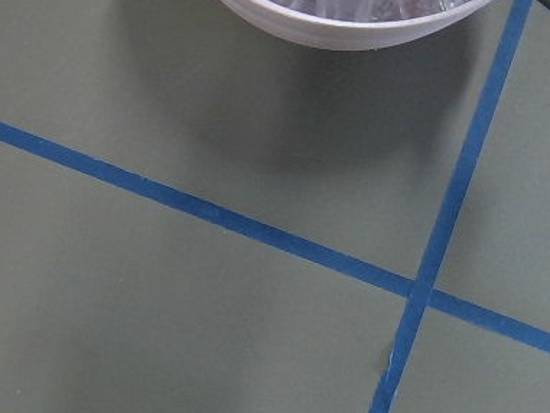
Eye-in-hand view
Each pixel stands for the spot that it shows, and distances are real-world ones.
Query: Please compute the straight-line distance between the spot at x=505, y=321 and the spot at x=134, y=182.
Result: About 20.9 centimetres.
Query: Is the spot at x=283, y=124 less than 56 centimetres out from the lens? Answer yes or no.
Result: yes
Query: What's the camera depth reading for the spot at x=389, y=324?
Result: Looks like 35.4 centimetres.
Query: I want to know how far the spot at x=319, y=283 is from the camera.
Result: 35.5 centimetres.
